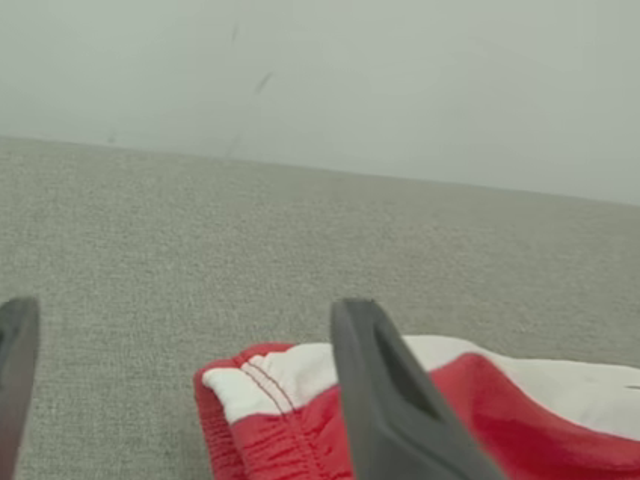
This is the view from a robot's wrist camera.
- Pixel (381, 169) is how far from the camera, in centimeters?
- 69.0 centimeters
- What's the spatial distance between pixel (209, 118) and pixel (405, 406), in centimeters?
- 54.9 centimeters
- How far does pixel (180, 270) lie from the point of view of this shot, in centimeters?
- 31.3 centimeters
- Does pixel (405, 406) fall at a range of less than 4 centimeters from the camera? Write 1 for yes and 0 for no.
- 0
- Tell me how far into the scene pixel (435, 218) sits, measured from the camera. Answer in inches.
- 17.3 inches
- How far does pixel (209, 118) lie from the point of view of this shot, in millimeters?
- 613 millimeters
